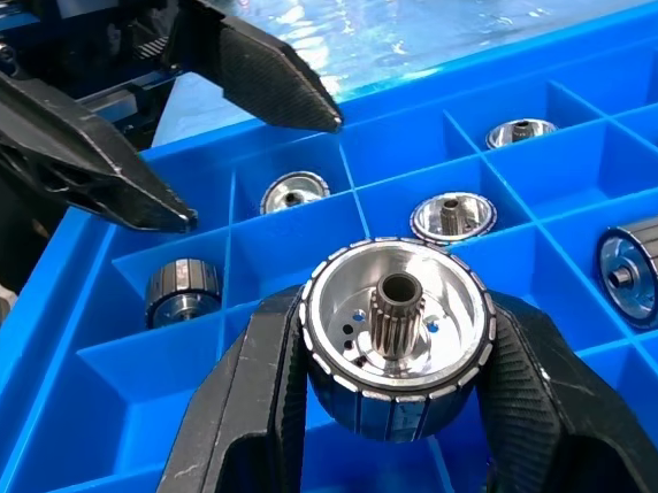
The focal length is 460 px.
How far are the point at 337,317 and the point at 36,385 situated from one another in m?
0.10

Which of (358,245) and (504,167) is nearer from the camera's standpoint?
(358,245)

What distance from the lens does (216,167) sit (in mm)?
205

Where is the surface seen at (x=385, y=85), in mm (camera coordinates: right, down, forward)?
(25, -71, 201)

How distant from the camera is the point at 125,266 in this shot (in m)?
0.18

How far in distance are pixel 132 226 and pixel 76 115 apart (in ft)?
0.09

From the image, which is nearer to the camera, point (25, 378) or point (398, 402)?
point (398, 402)

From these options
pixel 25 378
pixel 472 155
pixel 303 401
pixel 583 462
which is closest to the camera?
pixel 583 462

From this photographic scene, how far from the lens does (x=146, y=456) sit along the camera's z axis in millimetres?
141

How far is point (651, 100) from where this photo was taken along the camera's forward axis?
206mm

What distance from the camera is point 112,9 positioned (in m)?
0.13

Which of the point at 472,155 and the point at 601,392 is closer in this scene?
the point at 601,392

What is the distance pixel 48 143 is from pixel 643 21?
0.762 ft

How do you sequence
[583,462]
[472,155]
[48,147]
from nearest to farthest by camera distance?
1. [583,462]
2. [48,147]
3. [472,155]

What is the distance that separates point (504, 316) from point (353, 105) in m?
0.14

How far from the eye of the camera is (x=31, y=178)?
0.11 m

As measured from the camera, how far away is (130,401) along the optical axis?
153mm

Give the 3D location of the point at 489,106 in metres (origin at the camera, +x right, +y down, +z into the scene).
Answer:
(0.073, -0.064, 0.207)

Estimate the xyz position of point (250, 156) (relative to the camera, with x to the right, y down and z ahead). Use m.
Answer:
(-0.035, -0.040, 0.205)

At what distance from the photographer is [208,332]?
0.14 metres

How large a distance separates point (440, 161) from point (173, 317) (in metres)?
0.14

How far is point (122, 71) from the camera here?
0.15 m

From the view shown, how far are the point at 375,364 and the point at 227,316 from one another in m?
0.08
